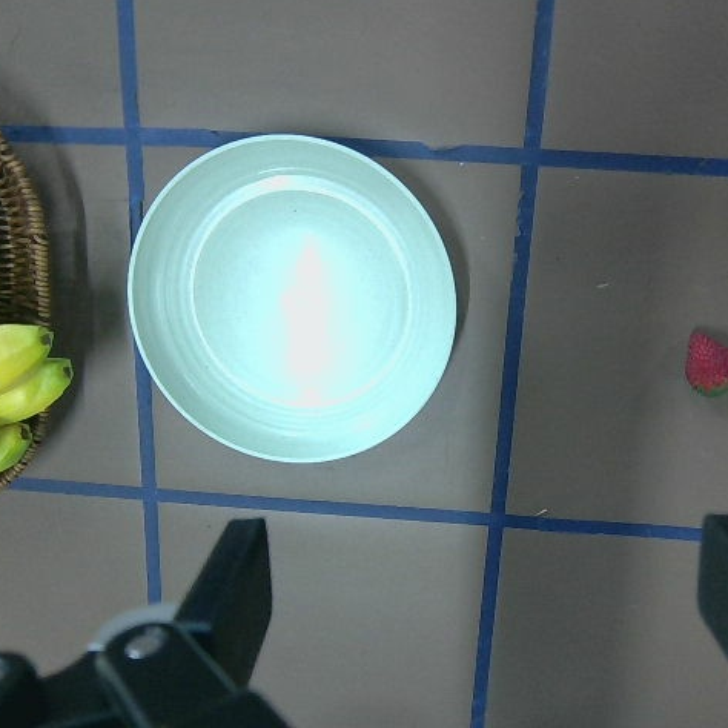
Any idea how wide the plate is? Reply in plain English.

Maybe 195 mm.

